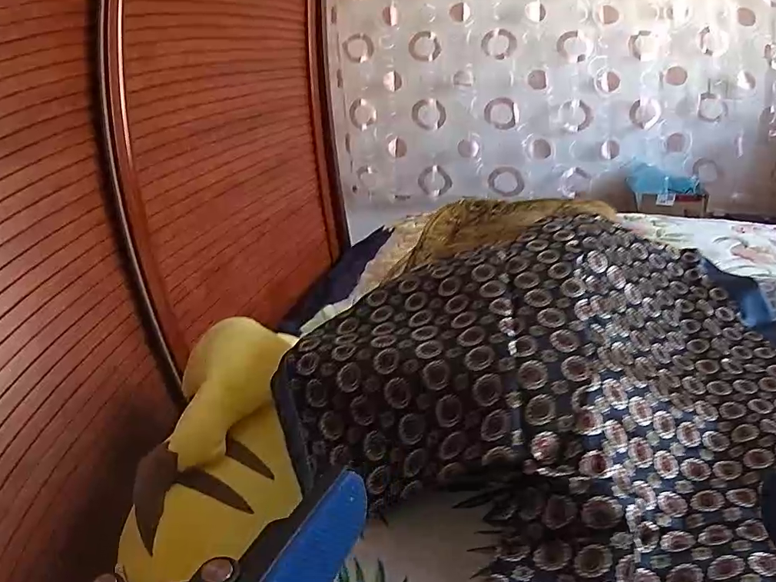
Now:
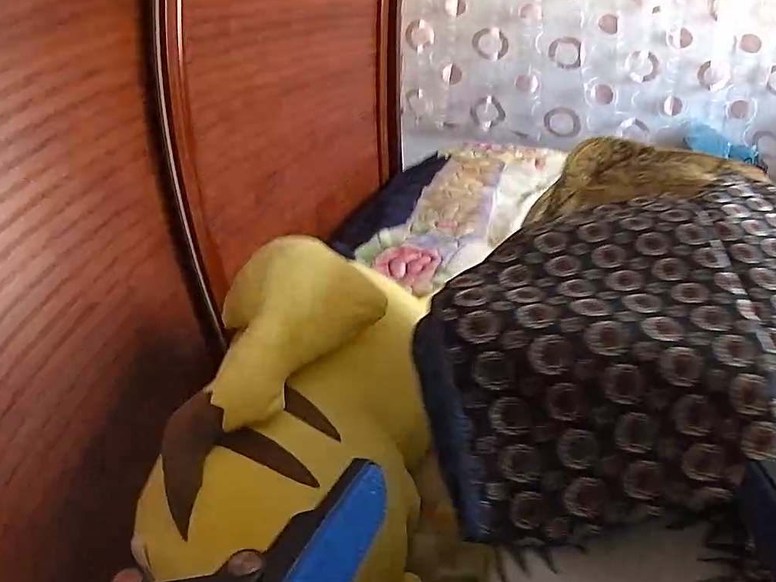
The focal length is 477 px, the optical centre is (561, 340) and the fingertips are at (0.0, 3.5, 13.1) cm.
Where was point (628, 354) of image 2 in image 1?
[398, 370]
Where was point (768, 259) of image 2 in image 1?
[548, 281]
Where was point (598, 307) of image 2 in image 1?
[387, 340]
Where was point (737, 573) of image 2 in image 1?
[501, 540]
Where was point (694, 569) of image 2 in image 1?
[472, 539]
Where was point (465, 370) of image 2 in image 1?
[301, 394]
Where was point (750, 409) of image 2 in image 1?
[488, 402]
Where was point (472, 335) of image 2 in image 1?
[303, 369]
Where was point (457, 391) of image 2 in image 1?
[297, 411]
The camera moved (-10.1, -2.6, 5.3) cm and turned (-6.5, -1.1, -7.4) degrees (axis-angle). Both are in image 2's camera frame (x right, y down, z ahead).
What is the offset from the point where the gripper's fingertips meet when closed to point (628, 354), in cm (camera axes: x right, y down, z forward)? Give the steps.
Same point in image 1: (398, 370)
Lens distortion: small
Corrected for the turn = (398, 370) rotated by (6.5, 1.1, 7.4) degrees = (409, 295)
Parallax in x = 409 − 628 = -219 px
Pixels from centre = 409 − 561 = -152 px
Depth = (focal length × move right − pixels from centre × move ahead) / parallax = (477 × (-10.1) − (-152) × 5.3) / (-219) = (-4817.7 − (-805.6)) / (-219) = -4012.1 / (-219) = 18.3 cm
Right of the camera = (x − centre x) × depth / focal length = (628 − 561) × 18.3 / 477 = 2.6 cm
Down from the camera = (y − centre y) × depth / focal length = (354 − 340) × 18.3 / 477 = 0.5 cm
From the fingertips = (right, down, depth) − fingertips = (2.6, 0.5, 18.3) − (0.0, 3.5, 13.1) = (2.6, -3.0, 5.2) cm
Between the fingers? no
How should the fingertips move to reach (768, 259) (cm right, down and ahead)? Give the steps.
Same point in image 1: (548, 281)
Lens distortion: too large to triangulate
Estimated depth ≈ 22.6 cm
Right of the camera ≈ 10.7 cm
Down from the camera ≈ -4.2 cm
From the fingertips = (right, down, depth) − fingertips = (10.7, -4.2, 22.6) − (0.0, 3.5, 13.1) = (10.7, -7.7, 9.5) cm
Between the fingers? no
